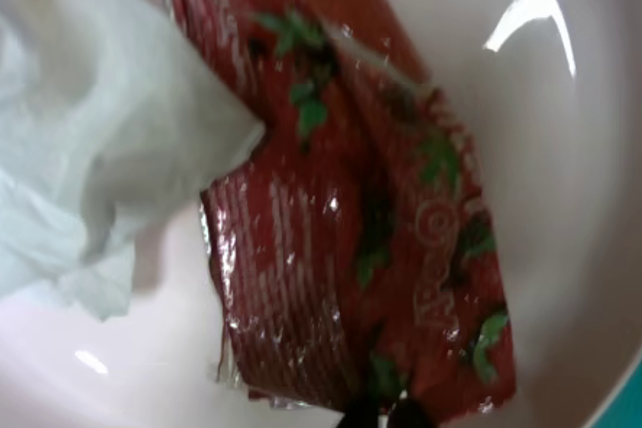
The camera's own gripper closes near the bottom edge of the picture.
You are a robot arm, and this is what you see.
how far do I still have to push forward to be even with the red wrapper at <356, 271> 0.01 m
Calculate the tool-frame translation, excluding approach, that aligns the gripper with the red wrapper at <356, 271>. left 0.01 m, up 0.03 m
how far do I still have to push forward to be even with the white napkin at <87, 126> 0.01 m
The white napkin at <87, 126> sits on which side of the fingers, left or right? left
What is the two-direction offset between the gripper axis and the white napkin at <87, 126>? left 0.05 m, up 0.06 m
